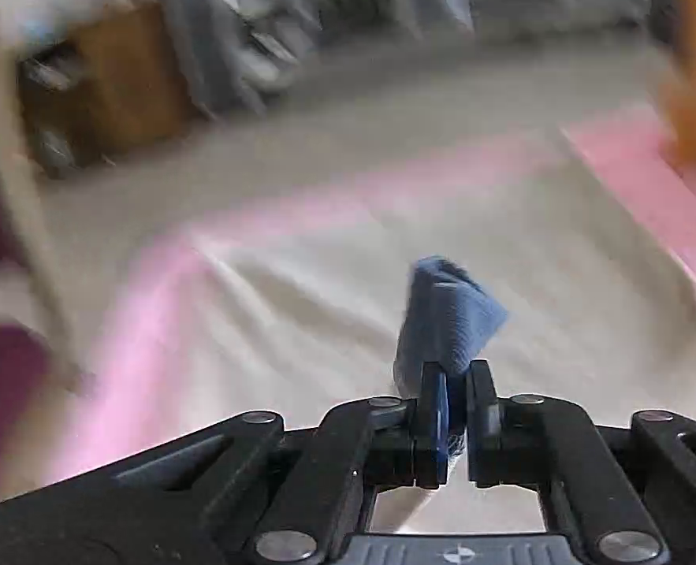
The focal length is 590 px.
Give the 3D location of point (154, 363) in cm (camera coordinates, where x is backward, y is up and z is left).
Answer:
(-47.4, -6.9, 16.4)

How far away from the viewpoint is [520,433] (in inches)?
4.00

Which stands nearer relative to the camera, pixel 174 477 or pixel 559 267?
pixel 174 477

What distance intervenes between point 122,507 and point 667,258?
433 millimetres

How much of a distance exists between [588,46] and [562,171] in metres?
1.910

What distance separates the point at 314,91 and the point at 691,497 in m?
2.461

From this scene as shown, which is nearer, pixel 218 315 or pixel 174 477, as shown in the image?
pixel 174 477

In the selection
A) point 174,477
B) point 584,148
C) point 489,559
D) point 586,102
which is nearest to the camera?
point 489,559

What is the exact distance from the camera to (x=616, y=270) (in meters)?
0.410

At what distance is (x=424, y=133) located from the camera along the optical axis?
172.9 cm

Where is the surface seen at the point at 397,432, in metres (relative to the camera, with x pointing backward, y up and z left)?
(-0.106, -0.028, -0.009)

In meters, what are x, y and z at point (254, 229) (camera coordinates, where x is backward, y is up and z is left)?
(-0.620, 0.054, 0.100)

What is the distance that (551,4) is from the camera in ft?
6.758

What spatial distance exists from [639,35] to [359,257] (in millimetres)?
2225

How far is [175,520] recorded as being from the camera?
0.069m

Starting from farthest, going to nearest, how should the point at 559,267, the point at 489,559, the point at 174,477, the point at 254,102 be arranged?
the point at 254,102, the point at 559,267, the point at 174,477, the point at 489,559

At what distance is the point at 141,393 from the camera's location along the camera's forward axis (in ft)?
1.458

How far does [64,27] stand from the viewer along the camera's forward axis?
204.5 centimetres

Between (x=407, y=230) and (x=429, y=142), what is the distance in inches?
47.56

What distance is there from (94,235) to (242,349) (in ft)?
5.077

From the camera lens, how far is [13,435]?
41.3 centimetres

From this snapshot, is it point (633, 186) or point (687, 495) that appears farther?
point (633, 186)

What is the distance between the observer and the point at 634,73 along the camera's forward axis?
177.4cm
